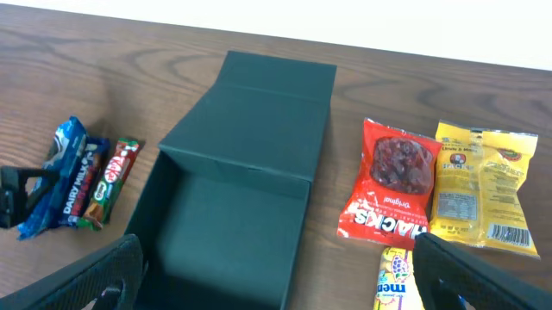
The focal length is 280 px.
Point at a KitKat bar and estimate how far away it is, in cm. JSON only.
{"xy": [95, 219], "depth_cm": 38.6}
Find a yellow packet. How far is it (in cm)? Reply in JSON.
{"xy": [478, 219], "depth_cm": 33.3}
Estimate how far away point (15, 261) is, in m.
0.389
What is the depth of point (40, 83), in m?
0.517
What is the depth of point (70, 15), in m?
0.591
